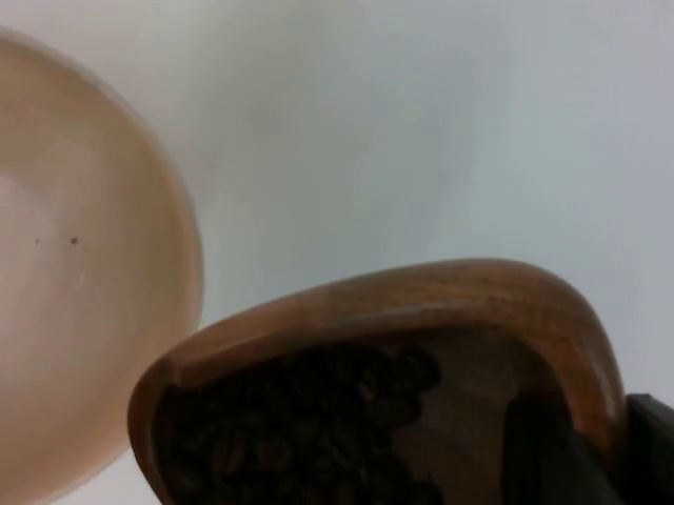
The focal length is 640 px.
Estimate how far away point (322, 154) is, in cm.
33.2
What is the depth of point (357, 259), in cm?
33.3
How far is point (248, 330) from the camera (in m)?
0.127
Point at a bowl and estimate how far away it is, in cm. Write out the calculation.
Position in the image: (101, 258)
Edges: (100, 86), (100, 468)
Span in pixels = 468 - 86 = 382 px
Physical span ~ 17.8 cm
Distance from the camera = focal length * physical span / span in pixels = 640 * 17.8 / 382 = 29.8 cm
